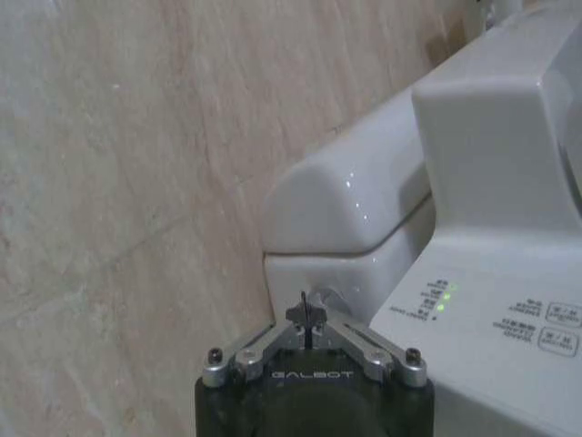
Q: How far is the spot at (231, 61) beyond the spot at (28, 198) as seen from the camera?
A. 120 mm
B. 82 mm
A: A
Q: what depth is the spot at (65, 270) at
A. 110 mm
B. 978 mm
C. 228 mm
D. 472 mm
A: C
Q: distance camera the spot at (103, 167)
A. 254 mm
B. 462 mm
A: A
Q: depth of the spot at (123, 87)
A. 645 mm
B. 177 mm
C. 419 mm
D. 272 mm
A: D
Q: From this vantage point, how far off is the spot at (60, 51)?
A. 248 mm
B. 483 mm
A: A
